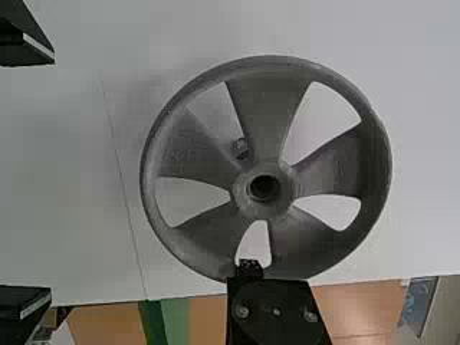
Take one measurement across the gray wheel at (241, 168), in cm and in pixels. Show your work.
Actual span ≈ 27.1 cm
Endpoints: (142, 172), (390, 163)
Apparent span = √((390 - 142)² + (172 - 163)²) = 248 px
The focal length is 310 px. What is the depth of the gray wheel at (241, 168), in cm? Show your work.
Depth = focal length × actual span / apparent span = 310 × 27.1 / 248 = 33.9 cm
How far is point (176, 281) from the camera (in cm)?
57.9
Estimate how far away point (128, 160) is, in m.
0.468
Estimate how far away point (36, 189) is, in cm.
48.4
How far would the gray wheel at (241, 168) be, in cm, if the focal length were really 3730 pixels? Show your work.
Depth = focal length × actual span / apparent span = 3730 × 27.1 / 248 = 407.6 cm
